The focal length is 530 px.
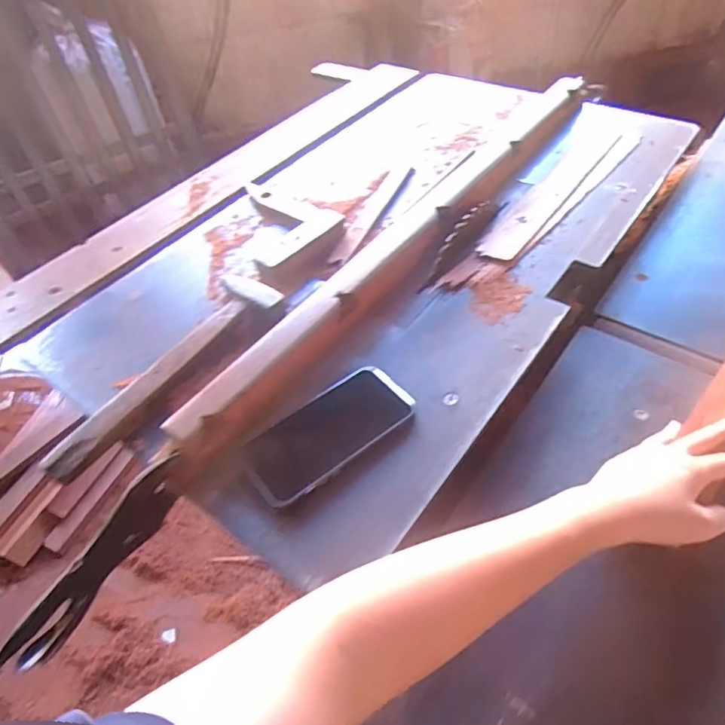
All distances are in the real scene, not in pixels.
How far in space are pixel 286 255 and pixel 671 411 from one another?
465 mm

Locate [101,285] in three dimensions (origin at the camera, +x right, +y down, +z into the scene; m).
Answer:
(-0.343, -0.101, 0.696)

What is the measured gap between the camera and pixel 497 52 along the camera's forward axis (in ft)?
7.080

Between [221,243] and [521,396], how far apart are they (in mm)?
444

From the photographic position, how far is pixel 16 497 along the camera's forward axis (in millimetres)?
1330

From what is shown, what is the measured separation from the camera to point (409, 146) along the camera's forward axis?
88.9 centimetres

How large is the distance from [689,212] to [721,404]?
15.62 inches

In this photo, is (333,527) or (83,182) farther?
(83,182)

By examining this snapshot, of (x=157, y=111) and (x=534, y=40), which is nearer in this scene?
(x=157, y=111)

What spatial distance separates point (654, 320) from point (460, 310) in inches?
9.19

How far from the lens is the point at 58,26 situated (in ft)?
5.804

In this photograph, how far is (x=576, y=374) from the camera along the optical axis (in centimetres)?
57.9

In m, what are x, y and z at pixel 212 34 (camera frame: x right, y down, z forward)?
(-0.580, -1.272, 2.054)

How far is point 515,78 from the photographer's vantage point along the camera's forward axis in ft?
7.354

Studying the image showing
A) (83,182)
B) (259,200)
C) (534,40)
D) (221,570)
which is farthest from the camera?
(534,40)

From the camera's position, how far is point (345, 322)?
0.581 metres

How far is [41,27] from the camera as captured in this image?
1.734m

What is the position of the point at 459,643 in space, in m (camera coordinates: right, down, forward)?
(0.061, 0.176, 0.333)

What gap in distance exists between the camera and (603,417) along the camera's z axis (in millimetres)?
540

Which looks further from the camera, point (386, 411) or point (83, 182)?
point (83, 182)

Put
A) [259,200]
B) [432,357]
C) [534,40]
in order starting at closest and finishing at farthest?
[432,357] < [259,200] < [534,40]

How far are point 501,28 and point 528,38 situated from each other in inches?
7.80

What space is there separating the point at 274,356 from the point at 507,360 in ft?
0.777
